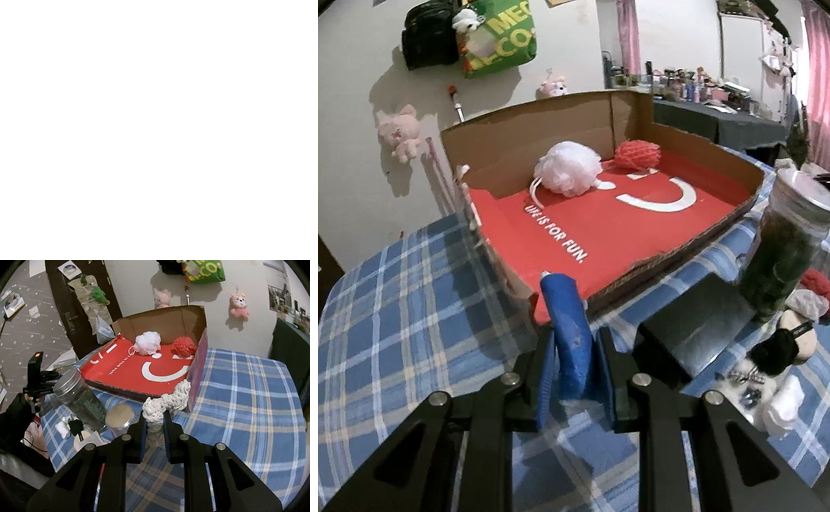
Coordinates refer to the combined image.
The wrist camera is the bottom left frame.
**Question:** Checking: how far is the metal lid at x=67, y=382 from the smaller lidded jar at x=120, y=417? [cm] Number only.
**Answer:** 9.7

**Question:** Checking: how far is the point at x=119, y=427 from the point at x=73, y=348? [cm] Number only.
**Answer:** 121.8

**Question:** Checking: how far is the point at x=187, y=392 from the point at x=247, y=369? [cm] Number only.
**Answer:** 23.6

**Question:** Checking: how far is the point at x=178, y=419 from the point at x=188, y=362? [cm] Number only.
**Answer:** 17.8

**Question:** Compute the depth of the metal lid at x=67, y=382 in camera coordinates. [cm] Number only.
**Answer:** 14.1

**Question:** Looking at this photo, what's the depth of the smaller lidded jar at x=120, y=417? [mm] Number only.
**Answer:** 134

